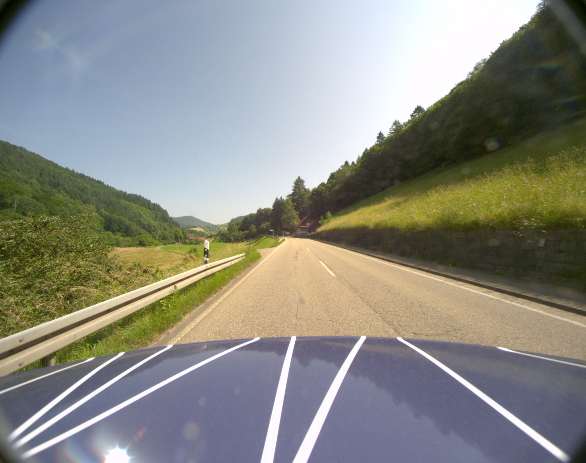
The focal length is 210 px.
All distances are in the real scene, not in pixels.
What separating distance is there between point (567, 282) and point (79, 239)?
14.3 meters

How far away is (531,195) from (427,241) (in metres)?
4.56

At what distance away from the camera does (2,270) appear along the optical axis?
3779 millimetres

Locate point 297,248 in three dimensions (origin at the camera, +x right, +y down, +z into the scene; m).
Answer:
(0.40, 1.59, 22.18)

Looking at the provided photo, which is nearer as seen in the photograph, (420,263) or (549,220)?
(549,220)

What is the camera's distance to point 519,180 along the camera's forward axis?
12.7 m

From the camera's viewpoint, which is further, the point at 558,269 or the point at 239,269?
the point at 239,269

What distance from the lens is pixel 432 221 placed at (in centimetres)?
1057

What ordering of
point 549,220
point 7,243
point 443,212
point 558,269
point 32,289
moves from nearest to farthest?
1. point 32,289
2. point 7,243
3. point 558,269
4. point 549,220
5. point 443,212

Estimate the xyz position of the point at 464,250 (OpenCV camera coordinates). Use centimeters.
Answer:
(684, 69, 825)

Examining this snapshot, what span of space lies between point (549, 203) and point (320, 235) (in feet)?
143

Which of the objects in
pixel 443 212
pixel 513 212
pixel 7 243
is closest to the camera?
pixel 7 243

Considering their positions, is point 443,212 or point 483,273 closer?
point 483,273

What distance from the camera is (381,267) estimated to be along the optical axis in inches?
396

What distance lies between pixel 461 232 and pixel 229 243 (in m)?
15.6

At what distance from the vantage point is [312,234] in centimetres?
6597

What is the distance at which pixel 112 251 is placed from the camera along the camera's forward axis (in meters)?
7.04

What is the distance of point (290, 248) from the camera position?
21914 millimetres

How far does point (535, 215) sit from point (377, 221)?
1125cm

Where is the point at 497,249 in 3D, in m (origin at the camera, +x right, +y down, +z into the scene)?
(6.92, 0.53, 6.99)

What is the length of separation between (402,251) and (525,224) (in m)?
6.47

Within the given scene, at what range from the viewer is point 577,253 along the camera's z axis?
502cm

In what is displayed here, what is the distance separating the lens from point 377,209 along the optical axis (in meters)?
31.5
